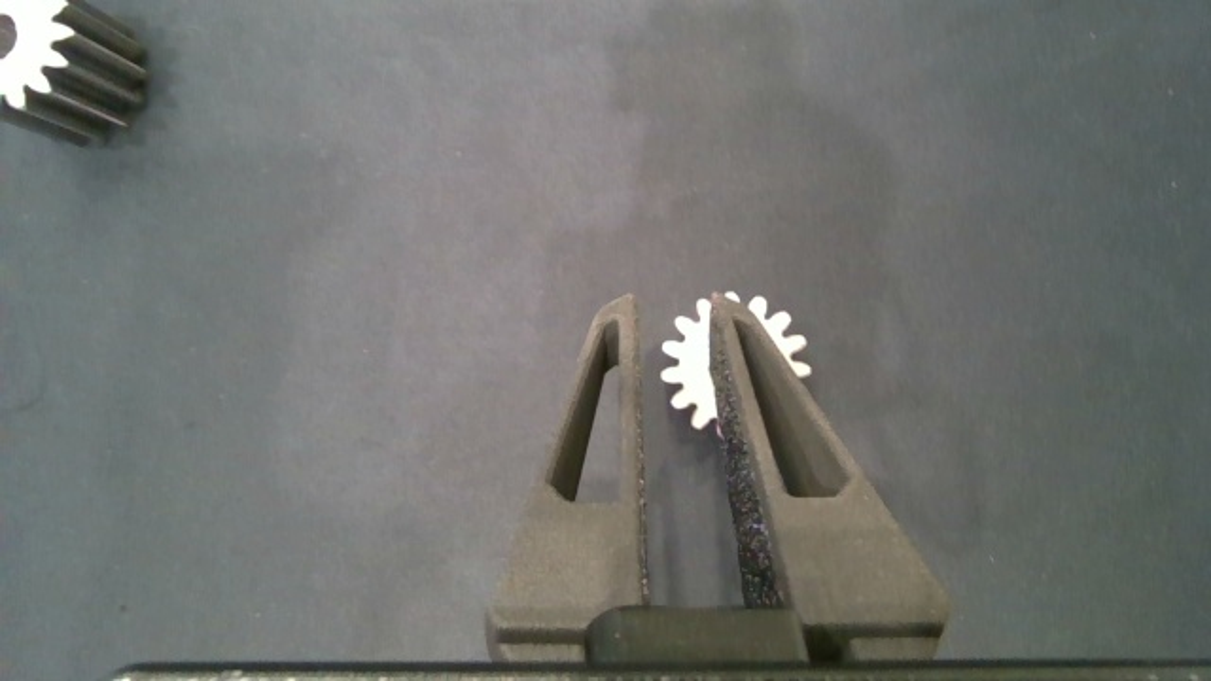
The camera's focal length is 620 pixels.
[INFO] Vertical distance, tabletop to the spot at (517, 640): 5.3 inches
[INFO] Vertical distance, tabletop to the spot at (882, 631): 5.2 inches
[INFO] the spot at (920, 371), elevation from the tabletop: 0.0 inches
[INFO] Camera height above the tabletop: 8.0 inches
